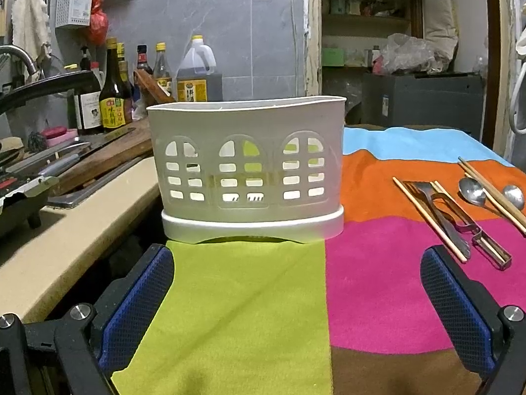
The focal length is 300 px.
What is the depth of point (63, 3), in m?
0.60
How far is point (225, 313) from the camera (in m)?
0.18
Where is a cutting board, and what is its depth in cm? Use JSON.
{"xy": [134, 145], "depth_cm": 48.6}
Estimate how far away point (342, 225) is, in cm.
29.0
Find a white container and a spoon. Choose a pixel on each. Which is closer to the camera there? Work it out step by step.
White container: pixel (238, 167), depth ~ 25.1 cm
Spoon: pixel (511, 192), depth ~ 32.0 cm
Compare the depths: 25.1 < 32.0
Answer: white container
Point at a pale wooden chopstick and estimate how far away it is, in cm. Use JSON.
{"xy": [423, 212], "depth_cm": 31.0}
